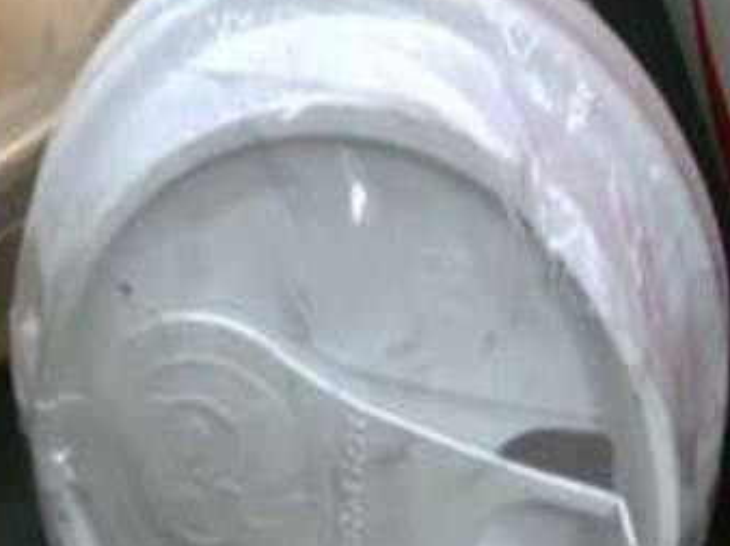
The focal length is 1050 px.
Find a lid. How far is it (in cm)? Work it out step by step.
Pixel: (361, 350)
Endpoints: (14, 345), (726, 345)
Apparent size = 726 - 14 = 712 px
Real size ≈ 8.0 cm
Depth = focal length * real size / apparent size = 1050 * 8.0 / 712 = 11.8 cm
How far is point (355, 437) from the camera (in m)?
0.111
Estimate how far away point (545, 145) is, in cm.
10.2
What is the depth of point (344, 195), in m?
0.104
